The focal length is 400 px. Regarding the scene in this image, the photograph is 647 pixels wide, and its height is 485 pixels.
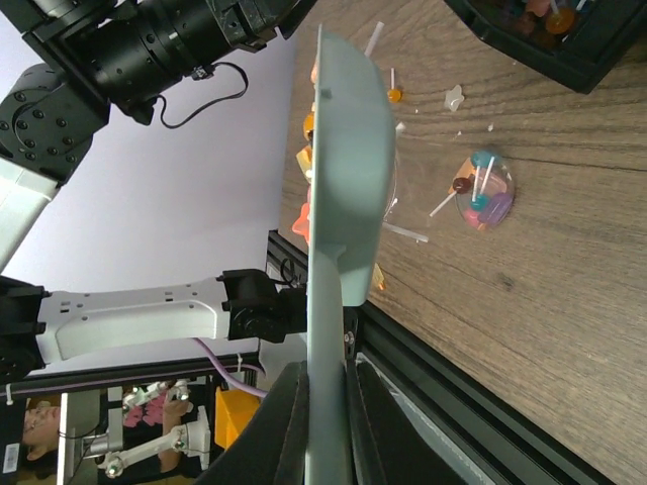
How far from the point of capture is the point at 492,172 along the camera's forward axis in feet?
0.96

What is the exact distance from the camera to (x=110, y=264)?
2.346 ft

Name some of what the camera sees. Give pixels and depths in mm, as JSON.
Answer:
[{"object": "scoop", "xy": [349, 173], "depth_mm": 109}, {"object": "cup", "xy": [483, 191], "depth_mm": 297}]

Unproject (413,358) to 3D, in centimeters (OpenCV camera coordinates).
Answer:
(9.3, 11.6, 39.6)

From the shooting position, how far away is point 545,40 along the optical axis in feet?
0.82

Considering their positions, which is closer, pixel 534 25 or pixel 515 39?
pixel 515 39

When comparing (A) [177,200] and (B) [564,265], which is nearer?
(B) [564,265]

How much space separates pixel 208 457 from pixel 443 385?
4.127ft

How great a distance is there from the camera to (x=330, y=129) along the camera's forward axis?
10.6cm

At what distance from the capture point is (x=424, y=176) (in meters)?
0.38

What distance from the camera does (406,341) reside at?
0.41 metres

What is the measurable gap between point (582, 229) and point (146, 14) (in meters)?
0.32

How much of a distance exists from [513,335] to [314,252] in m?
0.24

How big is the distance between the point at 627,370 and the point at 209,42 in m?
0.34

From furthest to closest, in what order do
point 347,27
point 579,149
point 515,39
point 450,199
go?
point 347,27 > point 450,199 > point 579,149 > point 515,39

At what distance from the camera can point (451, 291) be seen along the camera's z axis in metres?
0.35

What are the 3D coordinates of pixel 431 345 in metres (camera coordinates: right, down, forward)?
(0.104, 0.097, 0.372)

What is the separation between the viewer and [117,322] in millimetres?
430
